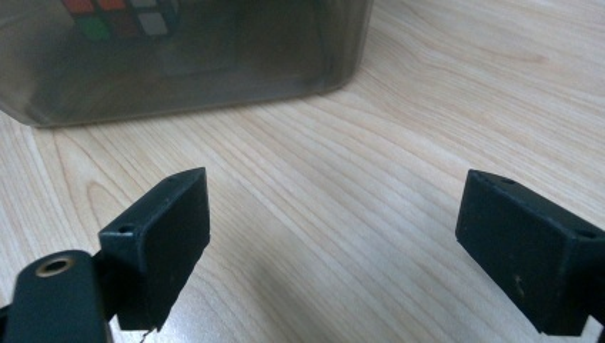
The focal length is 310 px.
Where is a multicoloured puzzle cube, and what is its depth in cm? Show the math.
Pixel: (107, 19)
Edges: (74, 20), (177, 20)
Apparent size = 177 − 74 = 103 px
Real size ≈ 3.9 cm
Distance = focal length × real size / apparent size = 310 × 3.9 / 103 = 11.7 cm
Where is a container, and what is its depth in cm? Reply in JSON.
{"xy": [107, 60], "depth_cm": 13.6}
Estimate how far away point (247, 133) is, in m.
0.161
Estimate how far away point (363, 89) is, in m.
0.173
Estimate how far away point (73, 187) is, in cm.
14.9
